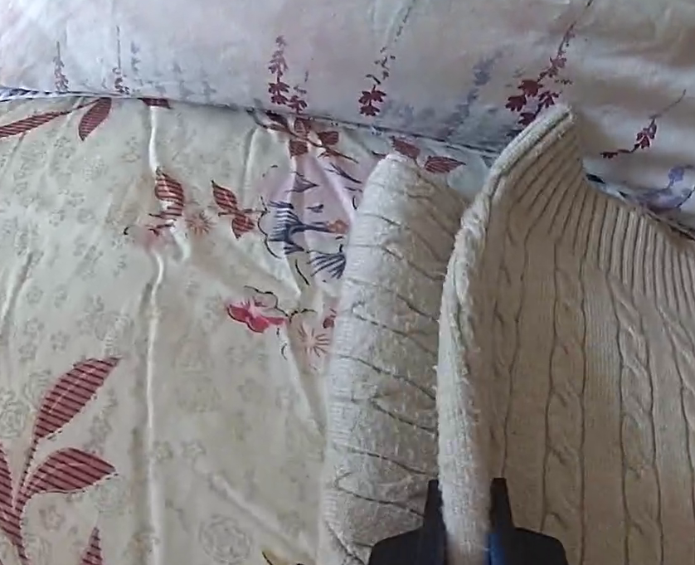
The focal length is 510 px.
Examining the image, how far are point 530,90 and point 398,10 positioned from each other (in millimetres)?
62

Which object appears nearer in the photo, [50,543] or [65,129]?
[50,543]

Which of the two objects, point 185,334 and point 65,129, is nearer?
point 185,334

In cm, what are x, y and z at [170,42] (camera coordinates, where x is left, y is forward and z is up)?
(7.6, 18.4, 9.8)

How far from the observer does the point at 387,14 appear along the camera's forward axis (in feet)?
0.534

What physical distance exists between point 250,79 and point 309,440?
0.143m

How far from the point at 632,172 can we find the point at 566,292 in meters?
0.085

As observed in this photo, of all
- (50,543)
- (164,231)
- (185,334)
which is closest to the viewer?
(50,543)

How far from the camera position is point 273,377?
0.502 feet

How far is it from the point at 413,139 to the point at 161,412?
0.534 feet

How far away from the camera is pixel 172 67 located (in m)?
0.195

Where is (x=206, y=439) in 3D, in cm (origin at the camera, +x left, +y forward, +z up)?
(4.2, 13.9, -4.3)

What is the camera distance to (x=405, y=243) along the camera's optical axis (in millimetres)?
156

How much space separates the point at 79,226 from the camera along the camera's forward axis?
17.7 cm

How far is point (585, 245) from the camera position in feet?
0.663

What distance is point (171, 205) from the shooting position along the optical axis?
0.187 m

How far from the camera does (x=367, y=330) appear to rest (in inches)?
5.48

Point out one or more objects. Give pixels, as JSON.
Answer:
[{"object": "floral bedspread", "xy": [14, 345]}]
